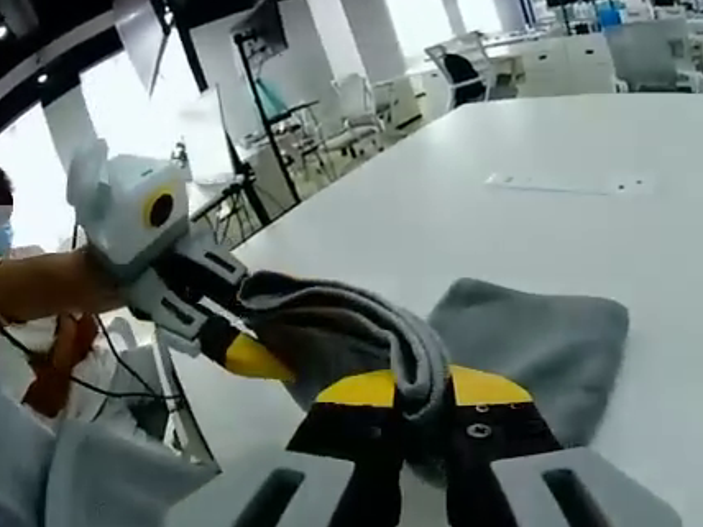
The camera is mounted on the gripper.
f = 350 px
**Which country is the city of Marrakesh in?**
Marrakesh is in Morocco.

**Are the camera and the towel near (529,330) more than 0.4 meters apart?**
no

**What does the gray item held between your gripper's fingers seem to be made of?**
Soft fabric.

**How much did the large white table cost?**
I can't tell the table's price from this photo.

**So how far is the thin pale strip near (554,183) from the spot at (684,142) in m? Digits only.**
0.293

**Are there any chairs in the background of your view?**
Yes, there are chairs in the background.

